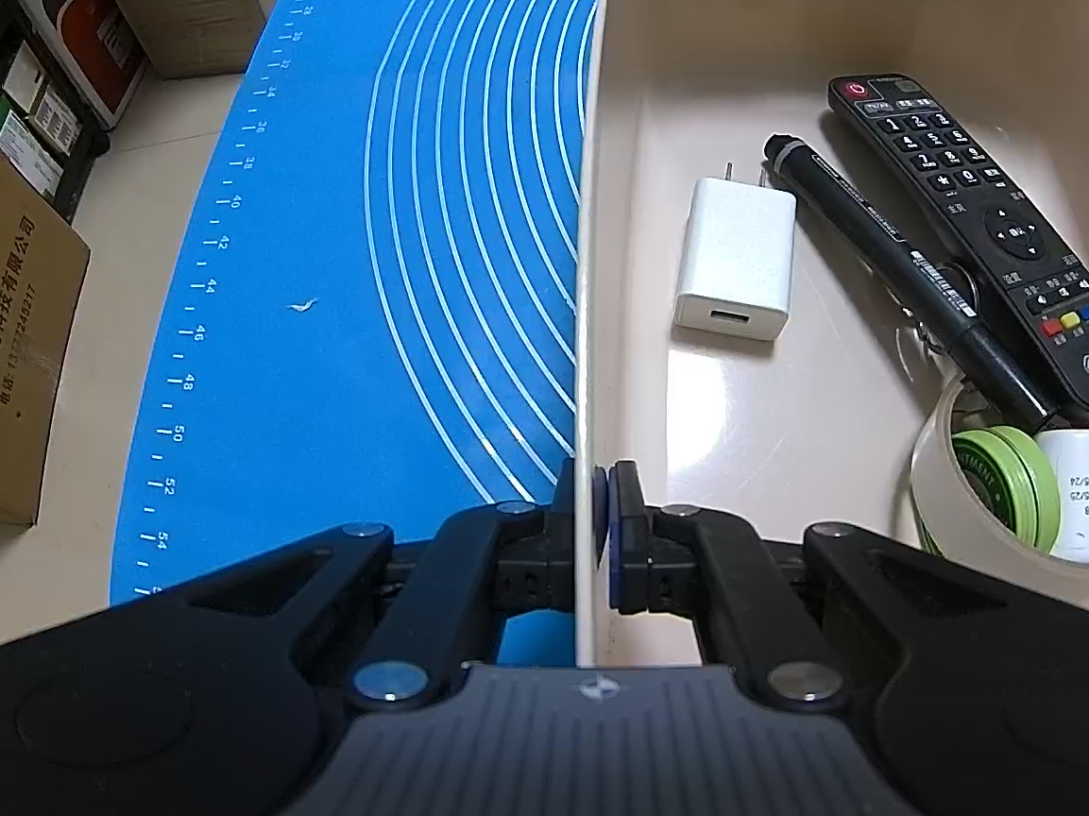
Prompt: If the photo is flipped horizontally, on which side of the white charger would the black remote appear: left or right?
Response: Left

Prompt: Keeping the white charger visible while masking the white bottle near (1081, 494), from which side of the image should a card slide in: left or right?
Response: Right

